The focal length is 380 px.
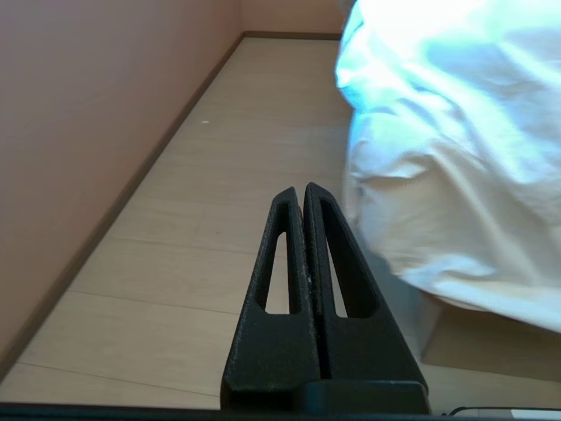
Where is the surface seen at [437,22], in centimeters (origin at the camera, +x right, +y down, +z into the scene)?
(19.6, -23.6, 48.7)

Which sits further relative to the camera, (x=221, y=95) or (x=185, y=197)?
(x=221, y=95)

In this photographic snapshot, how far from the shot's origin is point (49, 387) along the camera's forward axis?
768mm

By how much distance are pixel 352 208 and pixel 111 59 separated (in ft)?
2.849

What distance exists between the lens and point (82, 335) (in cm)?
85.9

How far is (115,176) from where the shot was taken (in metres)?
1.156

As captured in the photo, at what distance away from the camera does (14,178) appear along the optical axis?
30.61 inches

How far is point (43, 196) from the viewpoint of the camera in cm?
86.6

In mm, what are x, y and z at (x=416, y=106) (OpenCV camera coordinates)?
(168, -129, 481)

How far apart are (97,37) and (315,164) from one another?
78.1cm

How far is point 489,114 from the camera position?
44.7 centimetres

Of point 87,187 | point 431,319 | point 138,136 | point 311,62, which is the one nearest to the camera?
point 431,319

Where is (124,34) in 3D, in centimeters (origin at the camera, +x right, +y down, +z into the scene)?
(-47.1, -53.1, 114.0)

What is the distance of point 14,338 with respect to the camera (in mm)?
807

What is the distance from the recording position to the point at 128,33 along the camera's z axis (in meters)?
1.162

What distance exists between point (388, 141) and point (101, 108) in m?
0.879

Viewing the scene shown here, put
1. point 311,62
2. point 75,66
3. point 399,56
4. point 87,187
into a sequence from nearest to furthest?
point 399,56 < point 75,66 < point 87,187 < point 311,62

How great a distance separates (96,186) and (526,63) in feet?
3.353

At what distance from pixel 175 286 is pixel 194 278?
53 millimetres

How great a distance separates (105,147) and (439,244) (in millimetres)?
944

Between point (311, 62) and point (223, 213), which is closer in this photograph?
point (223, 213)

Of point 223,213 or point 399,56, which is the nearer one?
point 399,56

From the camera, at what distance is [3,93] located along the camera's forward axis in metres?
0.735
